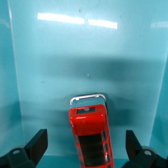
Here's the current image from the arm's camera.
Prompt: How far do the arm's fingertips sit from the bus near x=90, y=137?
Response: 0.5 centimetres

